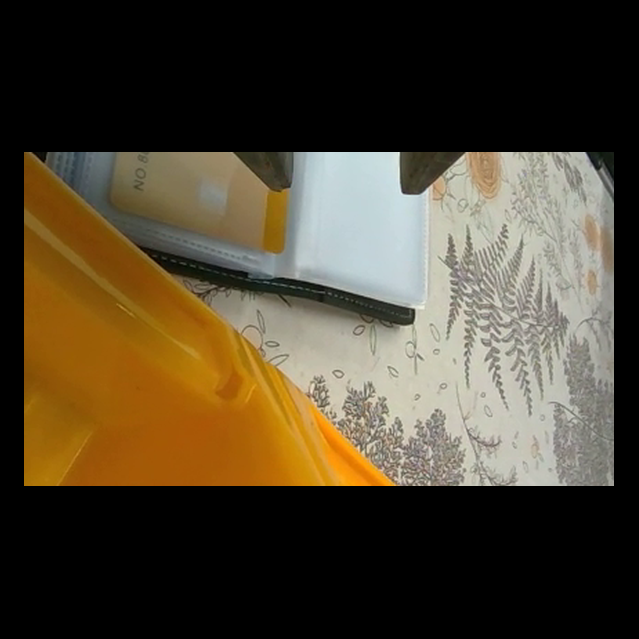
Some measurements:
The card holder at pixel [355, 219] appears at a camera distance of 20.0 cm.
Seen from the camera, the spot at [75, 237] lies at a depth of 10.3 cm.
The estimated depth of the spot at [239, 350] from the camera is 12.6 cm.
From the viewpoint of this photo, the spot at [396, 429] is 23.7 cm away.
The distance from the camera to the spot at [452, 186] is 28.2 cm.
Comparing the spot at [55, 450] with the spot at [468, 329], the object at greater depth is the spot at [468, 329].
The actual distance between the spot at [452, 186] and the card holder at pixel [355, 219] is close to 10.3 cm.
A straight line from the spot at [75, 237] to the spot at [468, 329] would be 21.5 cm long.
